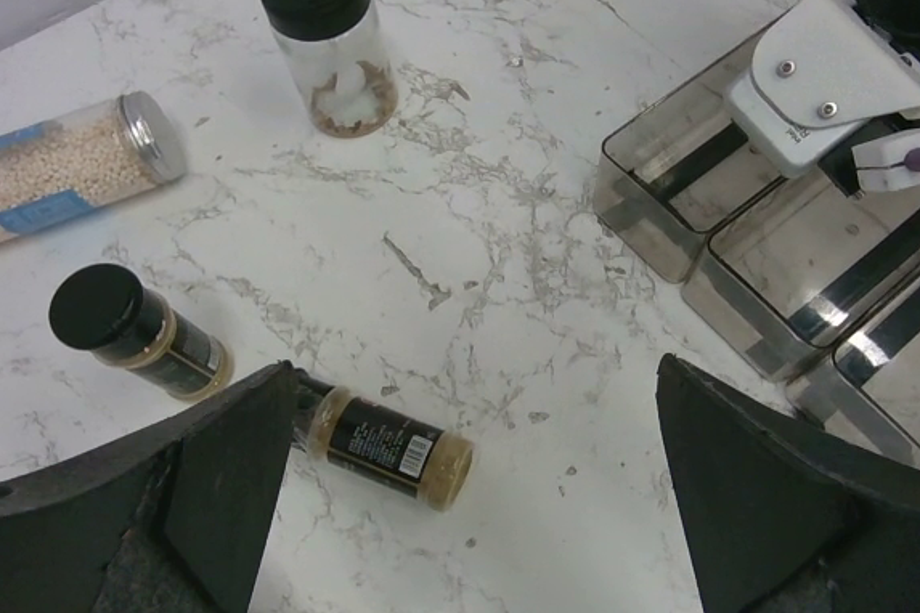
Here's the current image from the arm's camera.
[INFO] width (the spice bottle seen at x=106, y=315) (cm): 3.6
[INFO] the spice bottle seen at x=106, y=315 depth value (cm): 27.3
